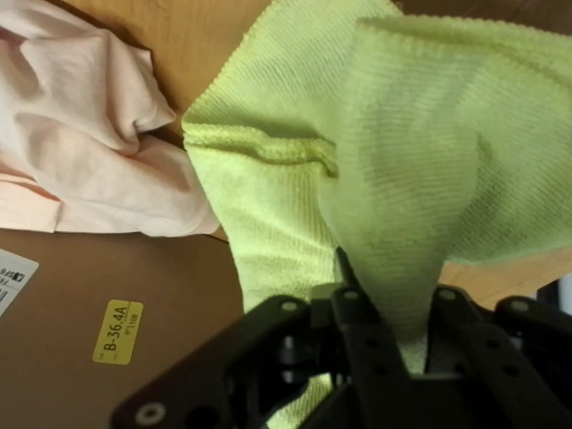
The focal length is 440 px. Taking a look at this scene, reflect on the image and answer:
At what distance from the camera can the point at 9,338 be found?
12.06 inches

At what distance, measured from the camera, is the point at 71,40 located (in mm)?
232

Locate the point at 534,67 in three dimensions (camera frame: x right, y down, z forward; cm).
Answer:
(7.1, -4.2, 12.3)

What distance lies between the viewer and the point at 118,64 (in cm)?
24.8

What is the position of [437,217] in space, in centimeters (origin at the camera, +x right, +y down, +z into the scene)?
(4.6, 0.1, 13.2)

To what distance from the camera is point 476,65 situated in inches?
4.84

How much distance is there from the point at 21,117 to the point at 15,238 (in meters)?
0.160

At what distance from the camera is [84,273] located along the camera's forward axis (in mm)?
344

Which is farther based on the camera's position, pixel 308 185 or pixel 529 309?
pixel 308 185

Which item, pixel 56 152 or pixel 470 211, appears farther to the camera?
pixel 56 152

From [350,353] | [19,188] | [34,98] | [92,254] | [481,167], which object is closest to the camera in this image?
[350,353]

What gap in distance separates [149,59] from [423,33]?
18.5 centimetres

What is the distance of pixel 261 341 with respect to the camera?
0.105 metres

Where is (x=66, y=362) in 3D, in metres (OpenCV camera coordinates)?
(-0.152, 0.103, 0.305)

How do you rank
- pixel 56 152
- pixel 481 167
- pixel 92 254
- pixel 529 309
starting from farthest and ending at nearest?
pixel 92 254 > pixel 56 152 > pixel 481 167 > pixel 529 309

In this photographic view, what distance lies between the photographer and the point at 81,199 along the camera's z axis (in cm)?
27.8

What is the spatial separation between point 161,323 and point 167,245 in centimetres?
7.0

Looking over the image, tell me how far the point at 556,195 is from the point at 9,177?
0.347 metres

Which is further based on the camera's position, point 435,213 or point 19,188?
point 19,188

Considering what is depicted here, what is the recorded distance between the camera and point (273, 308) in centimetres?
11.8

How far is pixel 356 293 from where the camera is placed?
0.128 m

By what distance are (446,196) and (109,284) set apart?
0.288 meters

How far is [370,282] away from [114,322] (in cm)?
25.3
